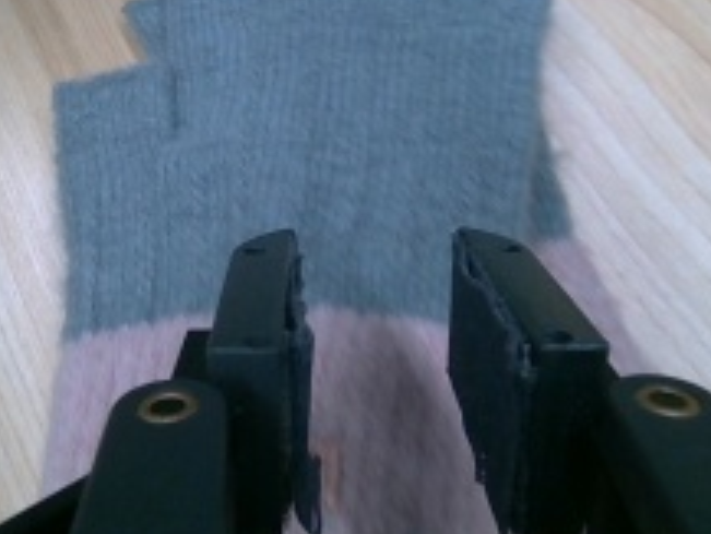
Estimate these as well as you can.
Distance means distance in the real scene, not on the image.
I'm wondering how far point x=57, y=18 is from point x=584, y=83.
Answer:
5.5in
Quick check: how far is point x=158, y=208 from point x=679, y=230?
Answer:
4.7in
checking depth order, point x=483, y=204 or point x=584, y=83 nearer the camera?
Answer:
Point x=483, y=204
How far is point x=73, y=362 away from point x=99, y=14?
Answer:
3.7in
